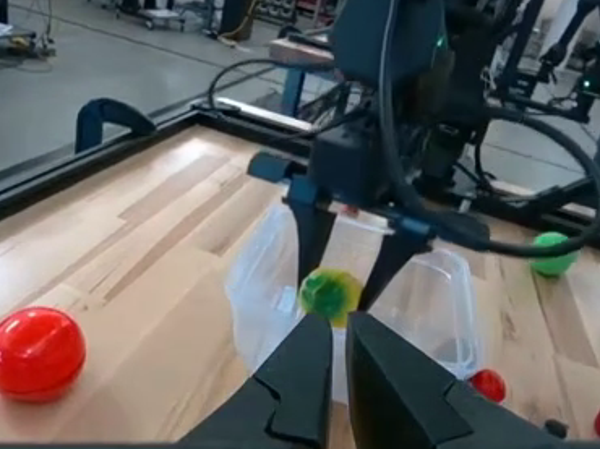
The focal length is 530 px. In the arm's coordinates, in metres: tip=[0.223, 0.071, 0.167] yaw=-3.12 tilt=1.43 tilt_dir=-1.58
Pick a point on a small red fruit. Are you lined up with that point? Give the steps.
Small red fruit: at (492, 380)
Spot straight below the gripper: below the image
Offset right in the image ≈ 0.166 m
Offset up in the image ≈ 0.203 m
Image right, in the arm's axes = (cos(yaw), sin(yaw)) = (cos(-3.12), sin(-3.12)) = (-1.000, -0.022)
Image up, in the arm's axes = (-sin(yaw), cos(yaw)) = (0.022, -1.000)
Move = offset right * image right + offset up * image up = 0.166 * (-1.000, -0.022) + 0.203 * (0.022, -1.000) = (-0.162, -0.207) m
Goal = tip + move = (0.223, 0.071) + (-0.162, -0.207) = (0.061, -0.136) m
Length of the move = sqrt((-0.162)^2 + (-0.207)^2) = 0.263 m
Lined up (within 0.02 m)? 0.263 >= 0.02, so no
